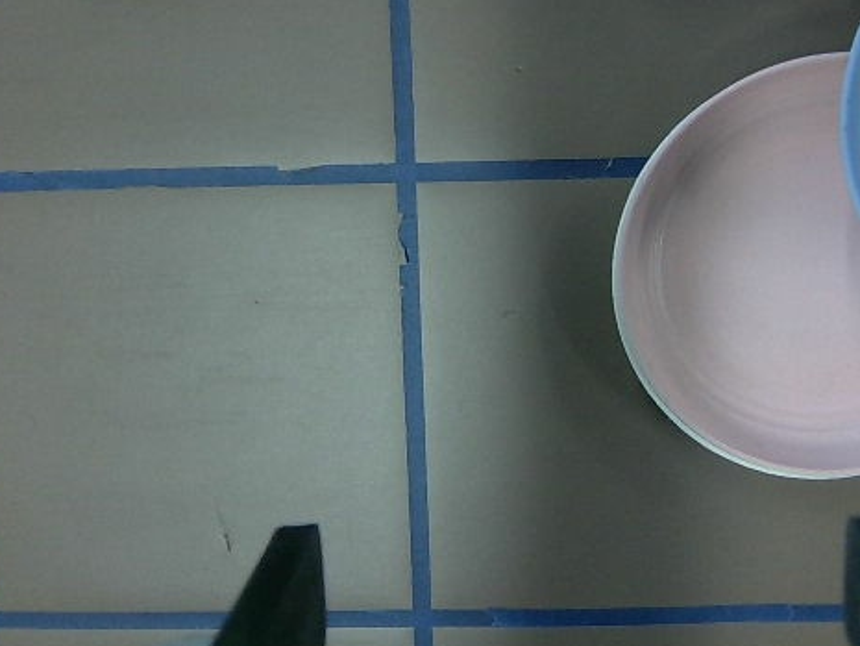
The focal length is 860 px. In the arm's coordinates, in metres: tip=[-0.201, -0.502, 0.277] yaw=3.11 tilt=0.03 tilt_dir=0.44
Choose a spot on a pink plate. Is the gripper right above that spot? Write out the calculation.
Pink plate: pixel (772, 332)
Going straight down, the gripper lands at: (548, 282)
Error right in the picture ≈ 0.112 m
Error up in the picture ≈ -0.025 m
Picture right, in the arm's axes = (cos(yaw), sin(yaw)) = (cos(3.11), sin(3.11)) = (-1.000, 0.032)
Picture up, in the arm's axes = (-sin(yaw), cos(yaw)) = (-0.032, -1.000)
Move = error right × picture right + error up × picture up = 0.112 × (-1.000, 0.032) + (-0.025) × (-0.032, -1.000) = (-0.111, 0.029) m
Goal = tip + move = (-0.201, -0.502) + (-0.111, 0.029) = (-0.312, -0.473) m
Distance to move = √((-0.111)² + 0.029²) = 0.115 m
Lined up (within 0.02 m)? 0.115 ≥ 0.02, so no
